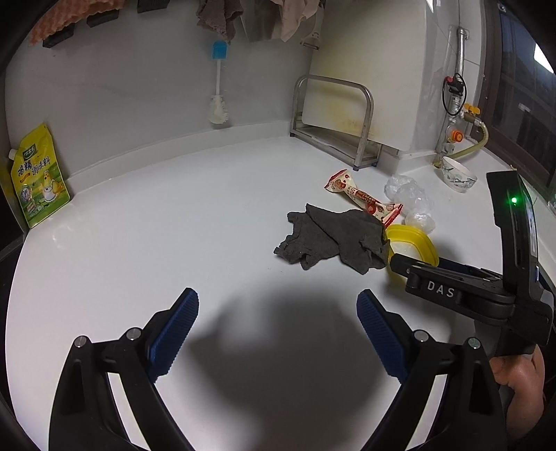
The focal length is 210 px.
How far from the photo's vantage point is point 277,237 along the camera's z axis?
236 mm

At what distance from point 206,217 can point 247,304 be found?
12.9 centimetres

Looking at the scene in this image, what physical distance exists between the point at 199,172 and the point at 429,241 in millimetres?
365

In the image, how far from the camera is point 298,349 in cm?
14.7

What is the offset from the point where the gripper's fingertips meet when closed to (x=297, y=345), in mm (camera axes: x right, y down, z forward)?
(15, 53, 18)

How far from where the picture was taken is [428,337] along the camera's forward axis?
6.2 centimetres

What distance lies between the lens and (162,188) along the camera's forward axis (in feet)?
0.973

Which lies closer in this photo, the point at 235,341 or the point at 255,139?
the point at 235,341

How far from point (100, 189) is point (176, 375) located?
36.3 cm

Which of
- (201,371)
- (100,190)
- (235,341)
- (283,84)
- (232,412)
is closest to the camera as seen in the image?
(232,412)

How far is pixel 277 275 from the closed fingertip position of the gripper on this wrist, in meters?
0.067

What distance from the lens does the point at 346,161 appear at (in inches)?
15.89

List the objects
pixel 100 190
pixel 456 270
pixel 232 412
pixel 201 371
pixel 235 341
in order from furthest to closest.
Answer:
1. pixel 100 190
2. pixel 456 270
3. pixel 235 341
4. pixel 201 371
5. pixel 232 412

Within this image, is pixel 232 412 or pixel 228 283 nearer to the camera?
pixel 232 412

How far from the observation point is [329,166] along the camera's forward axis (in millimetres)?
390

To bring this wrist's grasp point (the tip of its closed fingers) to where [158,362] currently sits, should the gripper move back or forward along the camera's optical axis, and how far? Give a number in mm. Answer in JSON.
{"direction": "back", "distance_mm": 71}

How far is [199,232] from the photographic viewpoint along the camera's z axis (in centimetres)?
23.2

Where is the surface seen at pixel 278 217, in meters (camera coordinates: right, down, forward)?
(0.001, -0.019, 0.261)

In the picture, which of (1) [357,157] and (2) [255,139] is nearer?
(1) [357,157]

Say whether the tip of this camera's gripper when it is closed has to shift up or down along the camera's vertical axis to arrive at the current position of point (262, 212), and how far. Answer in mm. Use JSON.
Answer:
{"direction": "up", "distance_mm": 60}

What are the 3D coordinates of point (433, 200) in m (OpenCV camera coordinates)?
(0.315, -0.066, 0.346)

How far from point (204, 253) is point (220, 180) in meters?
0.152

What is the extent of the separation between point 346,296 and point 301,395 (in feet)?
0.327

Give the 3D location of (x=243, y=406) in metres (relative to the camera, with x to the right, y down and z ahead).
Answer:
(-0.024, 0.120, 0.109)

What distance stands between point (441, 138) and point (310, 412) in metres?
0.716

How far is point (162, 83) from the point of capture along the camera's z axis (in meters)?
0.277

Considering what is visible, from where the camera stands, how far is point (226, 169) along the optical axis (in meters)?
0.347
